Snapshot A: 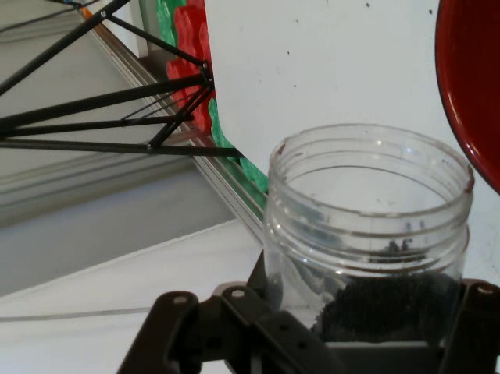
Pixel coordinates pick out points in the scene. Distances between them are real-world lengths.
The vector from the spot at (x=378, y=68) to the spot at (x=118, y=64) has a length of 1584 mm.
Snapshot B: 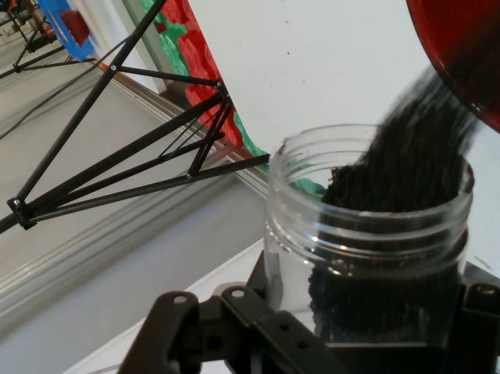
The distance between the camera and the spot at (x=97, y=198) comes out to 803 mm.
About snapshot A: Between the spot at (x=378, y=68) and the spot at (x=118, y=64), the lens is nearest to the spot at (x=378, y=68).
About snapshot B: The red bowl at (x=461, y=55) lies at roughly 242 mm from the camera.
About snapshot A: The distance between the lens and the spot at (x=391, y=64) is 368 mm.
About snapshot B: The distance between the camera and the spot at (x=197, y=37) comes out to 967 mm.
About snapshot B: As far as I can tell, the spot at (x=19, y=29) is 3366 mm from the camera.
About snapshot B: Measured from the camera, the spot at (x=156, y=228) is 1077 mm away.
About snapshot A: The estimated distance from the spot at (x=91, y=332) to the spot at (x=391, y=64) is 584 mm.
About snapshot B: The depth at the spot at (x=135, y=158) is 1394 mm.
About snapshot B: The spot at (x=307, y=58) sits 486 mm from the camera.
